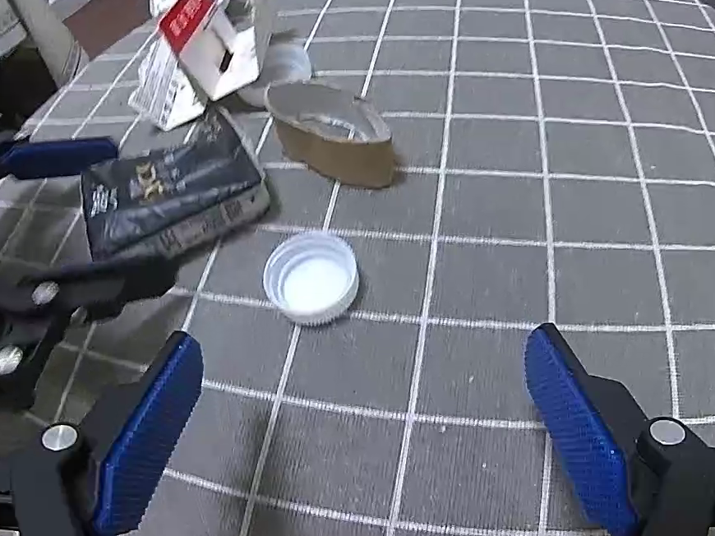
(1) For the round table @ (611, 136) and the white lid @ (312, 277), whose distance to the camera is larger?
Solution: Looks like the round table.
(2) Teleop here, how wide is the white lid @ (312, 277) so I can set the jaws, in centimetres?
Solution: 3.3 cm
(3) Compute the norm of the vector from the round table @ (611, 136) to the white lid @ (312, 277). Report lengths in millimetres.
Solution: Roughly 137 mm in a straight line.
